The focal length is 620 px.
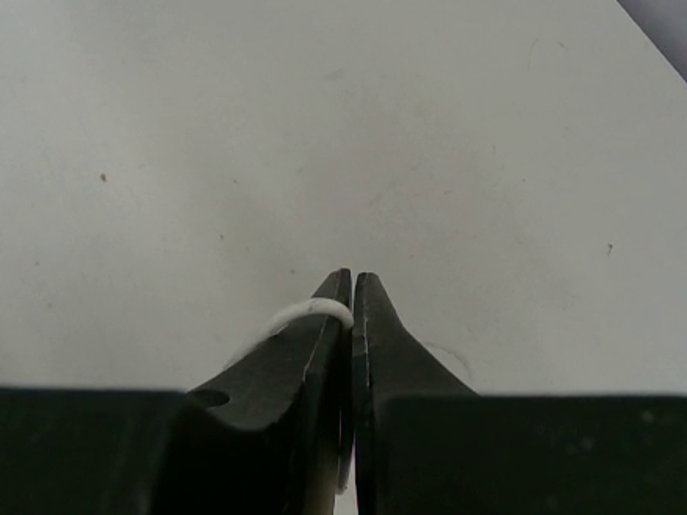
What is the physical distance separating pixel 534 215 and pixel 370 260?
0.142 meters

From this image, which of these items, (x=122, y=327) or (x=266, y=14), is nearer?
(x=122, y=327)

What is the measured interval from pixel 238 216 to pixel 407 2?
0.256m

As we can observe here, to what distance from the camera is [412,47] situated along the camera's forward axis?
536mm

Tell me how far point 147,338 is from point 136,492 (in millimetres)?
446

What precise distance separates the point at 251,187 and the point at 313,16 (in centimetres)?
17.4

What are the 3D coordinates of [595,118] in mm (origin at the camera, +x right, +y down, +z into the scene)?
(223, -123, 524)

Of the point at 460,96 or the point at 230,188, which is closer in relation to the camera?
the point at 230,188

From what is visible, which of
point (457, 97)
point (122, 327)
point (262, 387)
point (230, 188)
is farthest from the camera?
point (457, 97)

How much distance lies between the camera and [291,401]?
7.5 cm

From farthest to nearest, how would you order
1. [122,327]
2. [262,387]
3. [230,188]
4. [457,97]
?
[457,97] > [230,188] > [122,327] > [262,387]

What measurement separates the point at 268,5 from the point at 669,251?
1.335 feet

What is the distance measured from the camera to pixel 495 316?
1.545 ft

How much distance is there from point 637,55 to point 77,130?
499 millimetres

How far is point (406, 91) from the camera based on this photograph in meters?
0.523

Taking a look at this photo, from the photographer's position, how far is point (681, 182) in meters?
0.509

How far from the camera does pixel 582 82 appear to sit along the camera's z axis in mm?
534

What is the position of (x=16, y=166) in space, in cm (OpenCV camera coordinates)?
(-25.6, -7.2, 48.9)

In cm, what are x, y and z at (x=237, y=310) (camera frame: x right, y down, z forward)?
(-7.8, 3.9, 46.4)

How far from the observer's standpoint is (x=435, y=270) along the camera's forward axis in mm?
479

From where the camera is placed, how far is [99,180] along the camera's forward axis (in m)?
0.489

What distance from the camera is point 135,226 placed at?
48.0 cm

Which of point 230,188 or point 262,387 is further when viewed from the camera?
point 230,188
